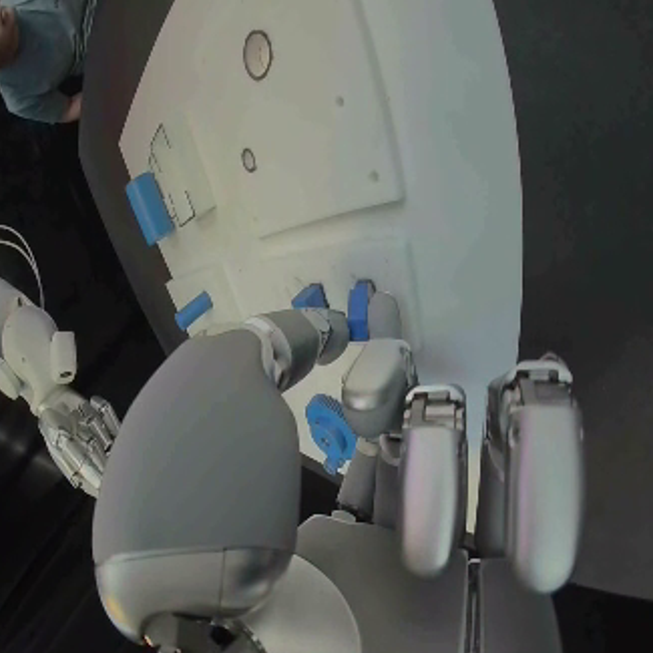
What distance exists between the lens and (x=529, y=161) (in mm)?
82

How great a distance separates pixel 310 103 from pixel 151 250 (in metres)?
0.343

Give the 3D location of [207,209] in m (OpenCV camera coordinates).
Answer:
(-0.093, -0.076, 0.199)

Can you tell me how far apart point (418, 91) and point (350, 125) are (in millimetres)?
32

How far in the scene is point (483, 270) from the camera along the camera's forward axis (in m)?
0.110

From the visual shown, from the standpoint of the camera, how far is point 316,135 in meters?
0.121

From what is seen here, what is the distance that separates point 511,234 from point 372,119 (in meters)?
0.069

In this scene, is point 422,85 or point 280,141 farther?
point 280,141

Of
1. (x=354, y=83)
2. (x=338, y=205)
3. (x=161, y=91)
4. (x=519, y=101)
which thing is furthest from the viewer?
(x=161, y=91)

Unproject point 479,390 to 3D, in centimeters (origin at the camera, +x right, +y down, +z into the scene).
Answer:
(8.6, 2.7, 13.8)

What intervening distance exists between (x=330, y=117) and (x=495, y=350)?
11.9 cm

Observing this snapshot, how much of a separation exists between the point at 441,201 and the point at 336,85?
0.061 m

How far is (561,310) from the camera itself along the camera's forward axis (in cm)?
9.6

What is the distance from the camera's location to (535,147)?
0.256 ft

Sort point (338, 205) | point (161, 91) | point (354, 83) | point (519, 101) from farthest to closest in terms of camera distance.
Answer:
point (161, 91) → point (338, 205) → point (354, 83) → point (519, 101)

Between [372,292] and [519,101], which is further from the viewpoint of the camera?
[372,292]

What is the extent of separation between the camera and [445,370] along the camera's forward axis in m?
0.147

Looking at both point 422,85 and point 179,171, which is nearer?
point 422,85

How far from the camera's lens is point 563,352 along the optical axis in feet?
0.334

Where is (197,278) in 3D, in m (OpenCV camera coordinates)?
(-0.130, -0.041, 0.259)

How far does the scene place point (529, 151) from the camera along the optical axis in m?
0.080

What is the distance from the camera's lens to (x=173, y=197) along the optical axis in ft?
0.685

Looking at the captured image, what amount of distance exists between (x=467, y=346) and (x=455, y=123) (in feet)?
0.283
